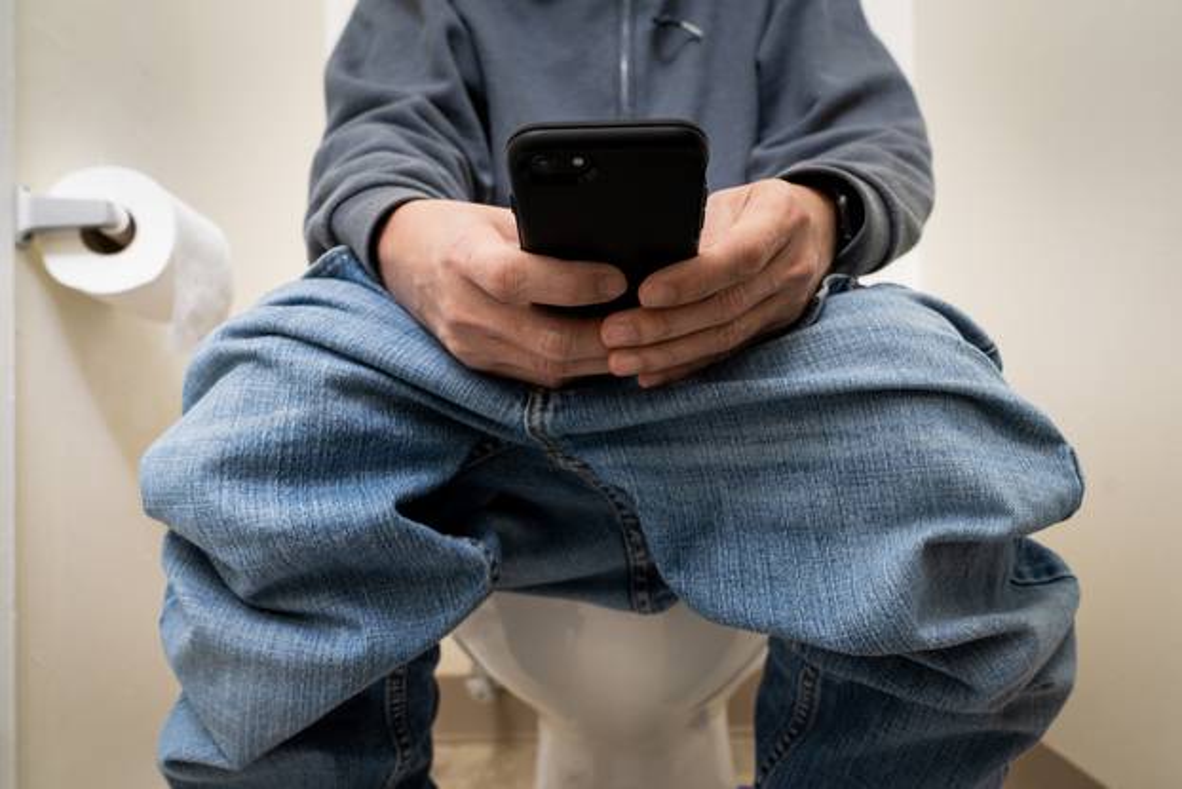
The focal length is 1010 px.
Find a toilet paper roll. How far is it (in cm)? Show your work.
Location: (151, 259)
Endpoints: (50, 189), (228, 310)
Size in pixels = √((228 - 50)² + (310 - 189)²) = 215 px
Physical size ≈ 14.0 cm
Depth = focal length · physical size / size in pixels = 1010 · 14.0 / 215 = 65.8 cm
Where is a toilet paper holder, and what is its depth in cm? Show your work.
Location: (71, 217)
Endpoints: (18, 211), (133, 223)
Size in pixels = √((133 - 18)² + (223 - 211)²) = 116 px
Physical size ≈ 7.0 cm
Depth = focal length · physical size / size in pixels = 1010 · 7.0 / 116 = 60.9 cm
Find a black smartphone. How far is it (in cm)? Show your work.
Location: (610, 194)
Endpoints: (512, 185), (704, 202)
Size in pixels = √((704 - 512)² + (202 - 185)²) = 193 px
Physical size ≈ 6.7 cm
Depth = focal length · physical size / size in pixels = 1010 · 6.7 / 193 = 35.1 cm
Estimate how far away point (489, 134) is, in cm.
67.5
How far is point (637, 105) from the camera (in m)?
0.663
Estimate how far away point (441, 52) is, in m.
0.635
